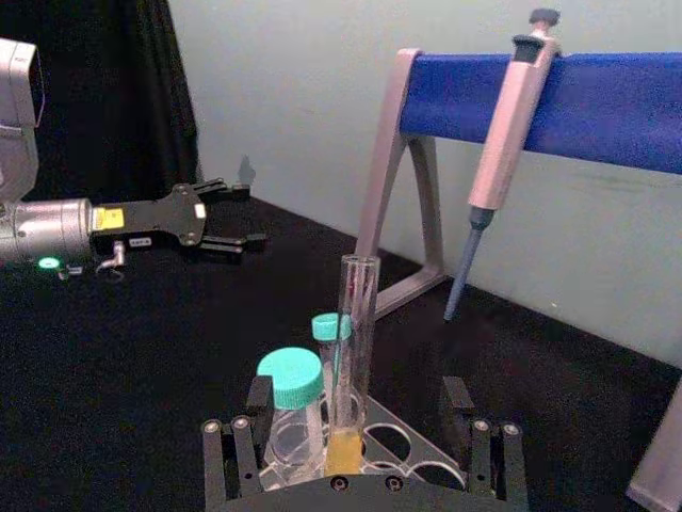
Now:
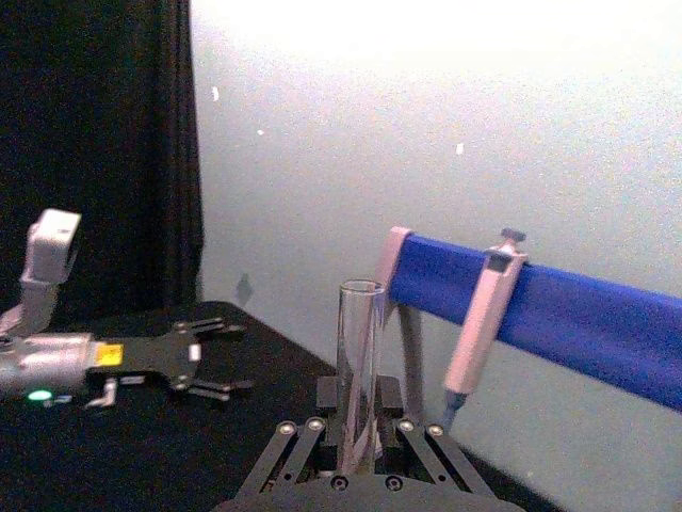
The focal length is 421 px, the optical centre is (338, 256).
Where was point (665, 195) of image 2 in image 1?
out of view
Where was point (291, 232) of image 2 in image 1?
[287, 97]
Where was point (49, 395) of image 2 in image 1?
[58, 262]
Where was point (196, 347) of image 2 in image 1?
[201, 206]
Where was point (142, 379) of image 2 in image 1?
[149, 240]
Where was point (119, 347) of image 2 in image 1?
[120, 210]
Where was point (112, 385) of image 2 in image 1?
[120, 247]
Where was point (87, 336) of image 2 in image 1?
[83, 201]
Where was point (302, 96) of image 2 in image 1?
out of view
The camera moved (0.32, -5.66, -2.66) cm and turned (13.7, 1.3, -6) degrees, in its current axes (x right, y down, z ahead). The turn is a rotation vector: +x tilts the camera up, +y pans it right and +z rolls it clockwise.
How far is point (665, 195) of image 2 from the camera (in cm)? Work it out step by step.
Match in image 1: out of view, so can't triangulate
Estimated depth ≈ 35.7 cm
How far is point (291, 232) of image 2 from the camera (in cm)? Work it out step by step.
Match in image 1: (287, 97)
Lens distortion: small
With the camera's turn undone = (287, 97) rotated by (-13.7, -1.3, 6) degrees = (291, 199)
Parallax in y = 199 - 232 = -33 px
Pixels from centre = 199 - 256 = -57 px
Depth = (focal length × move down - pixels from centre × move ahead) / parallax = (421 × (-5.66) - (-57) × (-2.66)) / (-33) = (-2382.86 - 151.62) / (-33) = -2534.48 / (-33) = 76.8 cm
